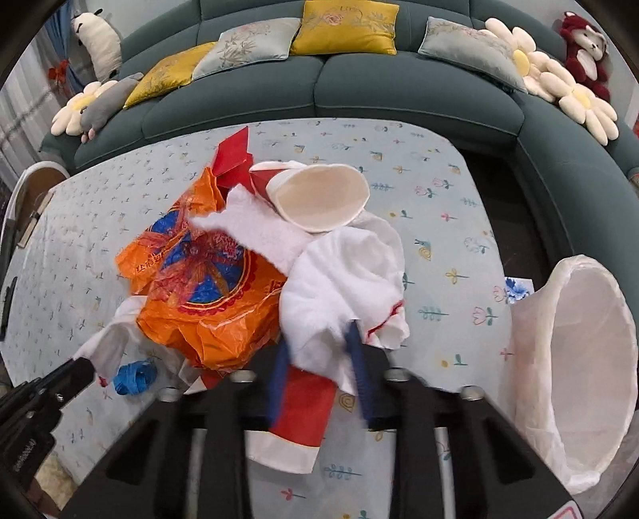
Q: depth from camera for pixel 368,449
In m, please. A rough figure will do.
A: I'd estimate 0.13 metres.
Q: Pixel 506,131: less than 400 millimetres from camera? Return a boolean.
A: False
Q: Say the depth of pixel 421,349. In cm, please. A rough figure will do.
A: Estimated at 16 centimetres.
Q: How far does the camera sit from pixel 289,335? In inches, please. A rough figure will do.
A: Somewhere near 4 inches.
